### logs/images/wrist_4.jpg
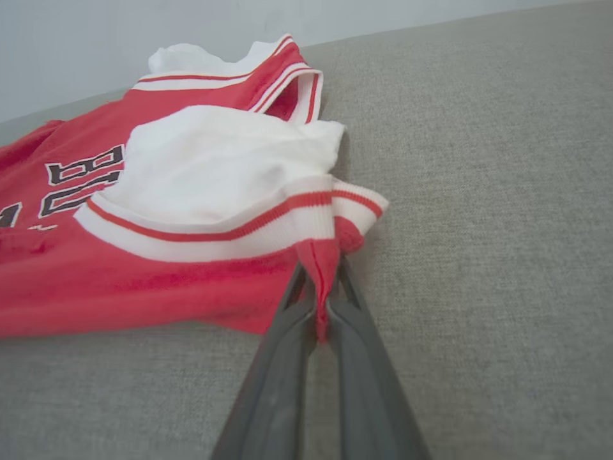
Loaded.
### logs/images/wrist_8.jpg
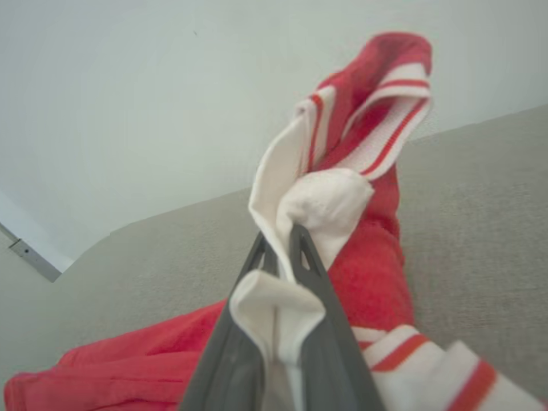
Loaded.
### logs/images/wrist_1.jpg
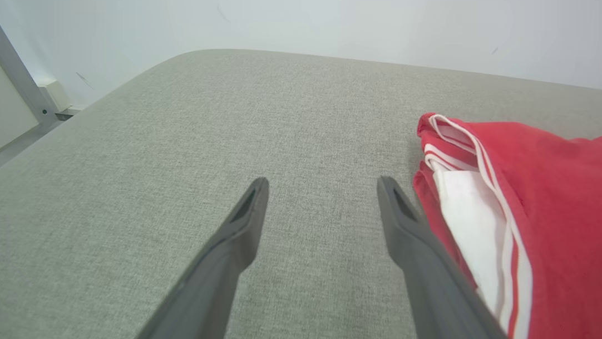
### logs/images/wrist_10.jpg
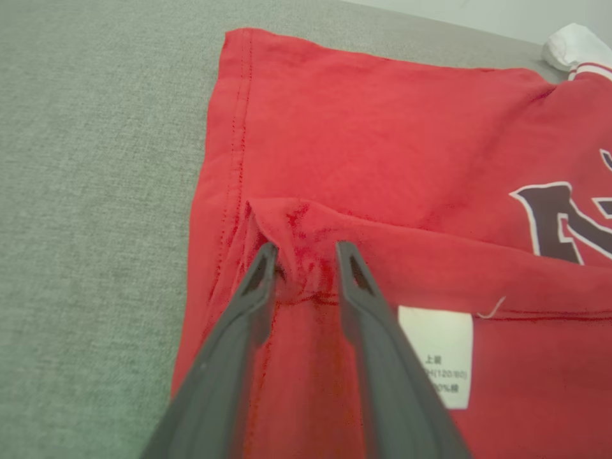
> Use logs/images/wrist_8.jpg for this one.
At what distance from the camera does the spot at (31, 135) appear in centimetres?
approximately 78.5 cm
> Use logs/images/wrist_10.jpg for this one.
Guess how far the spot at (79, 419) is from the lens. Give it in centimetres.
approximately 8.9 cm
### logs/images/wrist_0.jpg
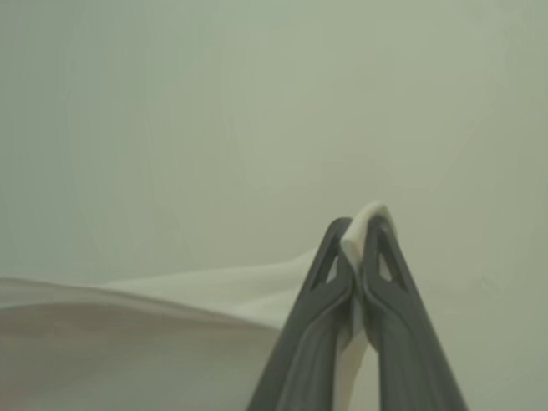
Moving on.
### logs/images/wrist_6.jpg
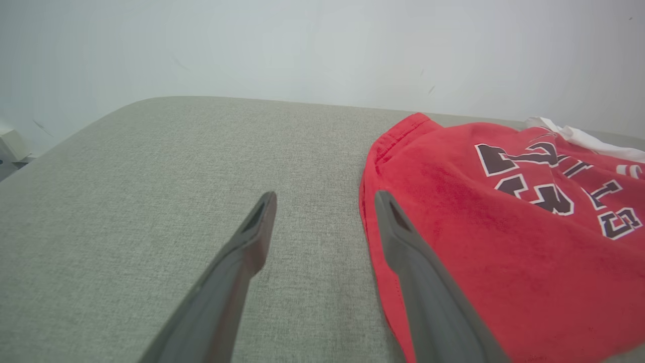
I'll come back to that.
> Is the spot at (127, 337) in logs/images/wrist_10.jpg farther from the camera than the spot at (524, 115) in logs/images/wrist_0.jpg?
no
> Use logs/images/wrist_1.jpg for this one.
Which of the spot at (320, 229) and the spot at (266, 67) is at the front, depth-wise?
the spot at (320, 229)
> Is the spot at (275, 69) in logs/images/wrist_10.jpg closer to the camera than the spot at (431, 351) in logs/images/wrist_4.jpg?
no
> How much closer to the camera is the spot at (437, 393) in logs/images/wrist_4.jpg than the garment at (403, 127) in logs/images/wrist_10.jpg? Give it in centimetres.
9.1 cm
